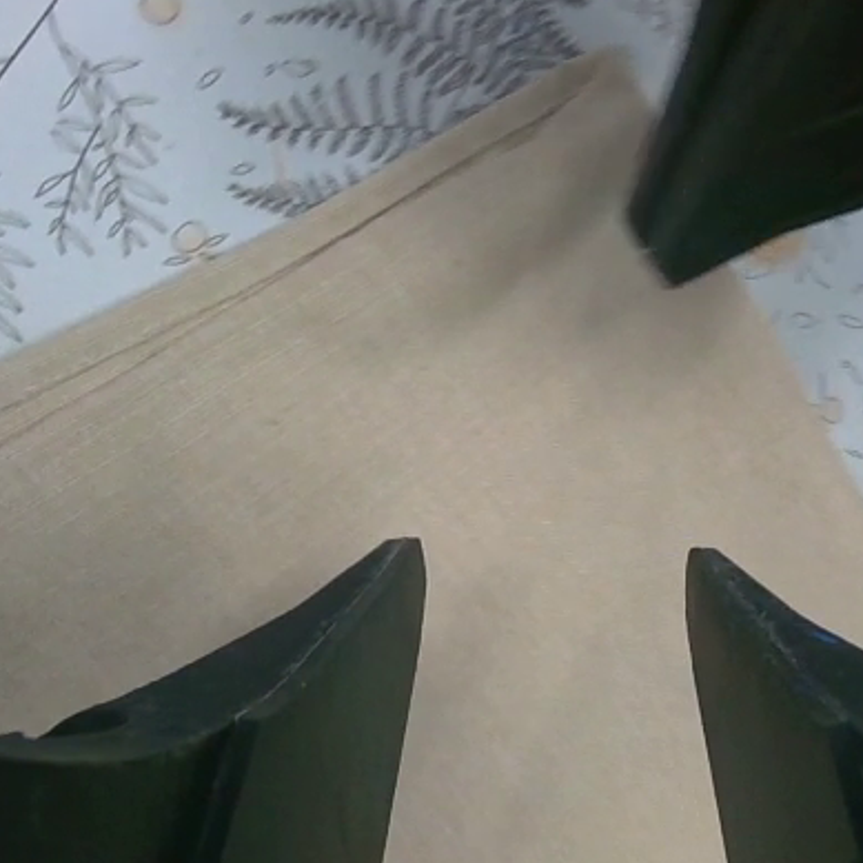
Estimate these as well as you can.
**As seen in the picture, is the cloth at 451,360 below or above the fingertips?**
above

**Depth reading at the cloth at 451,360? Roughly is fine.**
0.24 m

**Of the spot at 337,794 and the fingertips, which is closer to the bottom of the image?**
the spot at 337,794

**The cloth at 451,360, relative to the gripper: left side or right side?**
left

